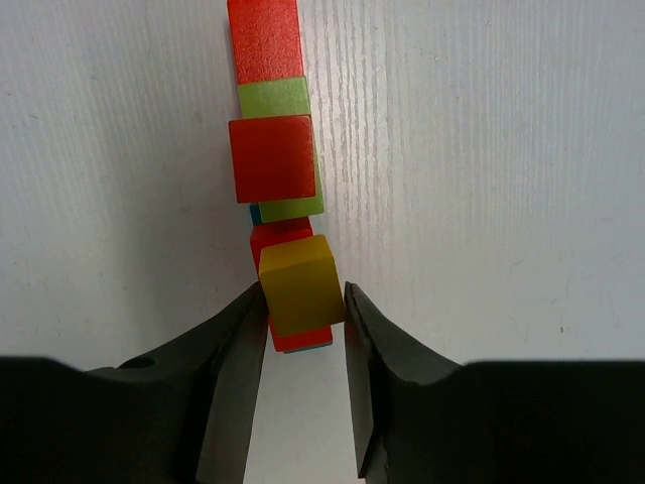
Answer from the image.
Is the gripper lined up with the red bar located at <265, 29> to within 3.6 cm? Yes or no?
No.
Is the yellow cube located at <298, 276> less than 1 cm from where the fingers end? Yes or no?
No.
Would the red bar located at <265, 29> remain out ahead of the end effector after it moves 3.1 cm forward? Yes or no?
Yes.
